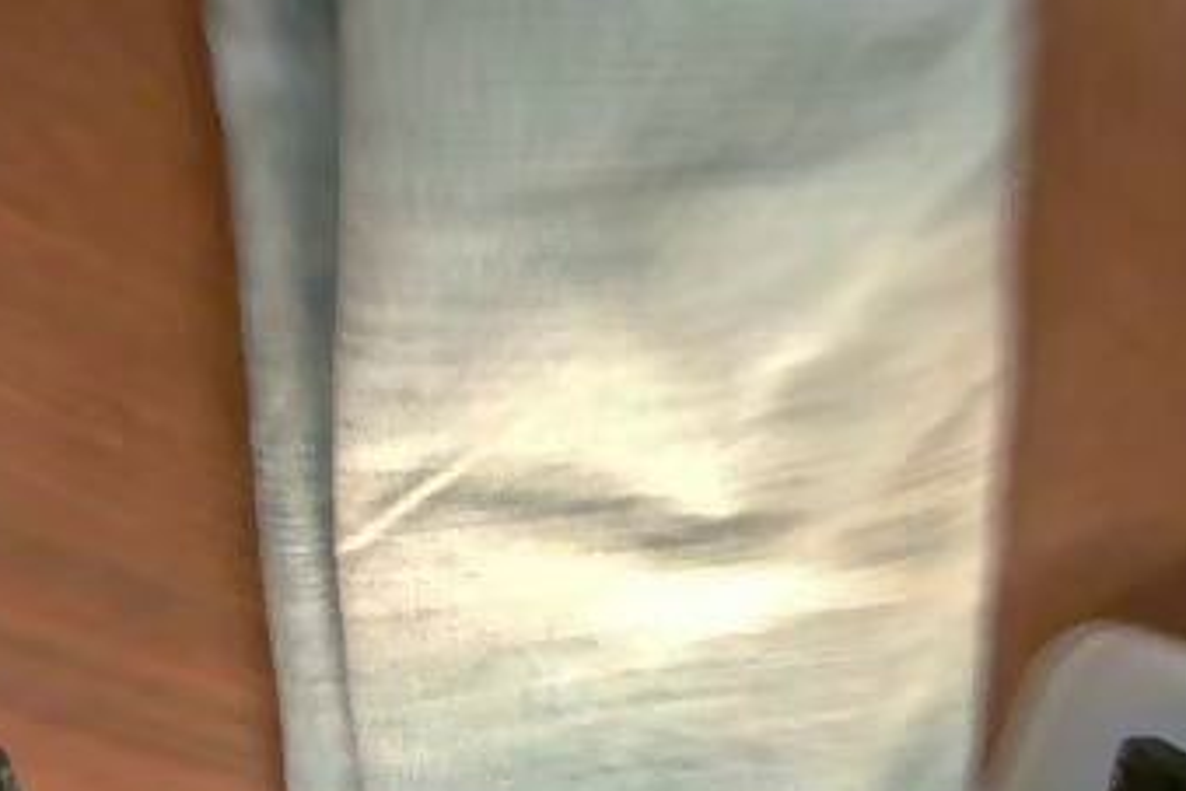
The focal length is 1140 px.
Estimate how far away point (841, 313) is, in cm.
24.8
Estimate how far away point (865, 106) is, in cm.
24.2
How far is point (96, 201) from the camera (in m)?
0.221
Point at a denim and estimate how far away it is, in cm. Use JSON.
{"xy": [613, 5], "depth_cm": 22.0}
